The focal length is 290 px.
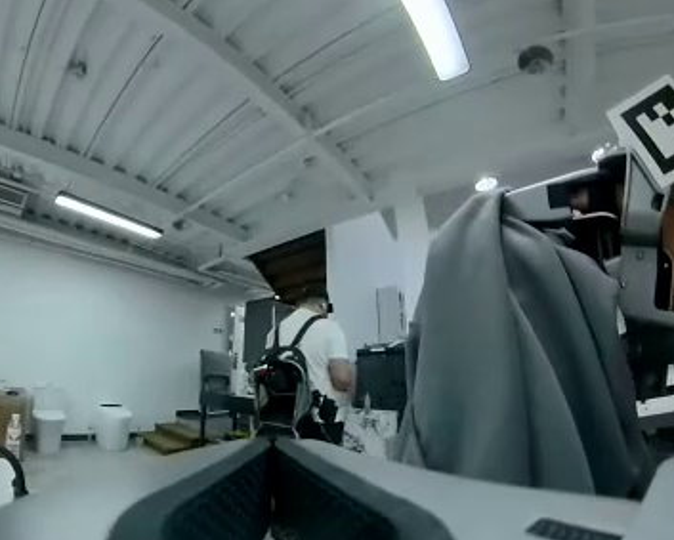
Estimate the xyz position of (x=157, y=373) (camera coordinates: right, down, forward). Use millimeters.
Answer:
(-2578, 1501, 3495)

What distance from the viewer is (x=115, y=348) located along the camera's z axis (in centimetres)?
302.6

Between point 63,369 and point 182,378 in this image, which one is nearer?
point 63,369

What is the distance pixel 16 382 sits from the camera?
1817 mm

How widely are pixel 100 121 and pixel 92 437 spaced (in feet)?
11.950

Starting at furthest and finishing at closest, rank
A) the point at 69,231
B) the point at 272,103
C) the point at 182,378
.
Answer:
the point at 182,378
the point at 69,231
the point at 272,103

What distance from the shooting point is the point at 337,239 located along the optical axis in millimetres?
3212

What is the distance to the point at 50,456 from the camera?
1.596 m

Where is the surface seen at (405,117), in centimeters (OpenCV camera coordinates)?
(54.7, -114.7, 212.8)

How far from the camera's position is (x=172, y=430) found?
3.112 m

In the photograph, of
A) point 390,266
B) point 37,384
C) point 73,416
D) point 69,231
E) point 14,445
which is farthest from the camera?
point 390,266

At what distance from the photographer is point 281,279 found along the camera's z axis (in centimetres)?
413.9

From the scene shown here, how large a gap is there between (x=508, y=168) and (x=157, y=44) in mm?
2680

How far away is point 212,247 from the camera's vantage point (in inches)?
152.43

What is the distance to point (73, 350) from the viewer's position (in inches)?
99.32

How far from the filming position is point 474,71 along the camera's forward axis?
1728mm

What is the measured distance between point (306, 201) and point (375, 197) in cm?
74.6

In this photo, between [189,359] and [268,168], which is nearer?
[268,168]

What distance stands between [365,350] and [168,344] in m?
3.033

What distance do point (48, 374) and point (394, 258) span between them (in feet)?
17.419

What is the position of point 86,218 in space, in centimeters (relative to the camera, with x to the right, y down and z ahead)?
(-307.0, -74.9, 277.1)

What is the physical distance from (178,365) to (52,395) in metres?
1.936

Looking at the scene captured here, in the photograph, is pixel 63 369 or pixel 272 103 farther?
pixel 63 369
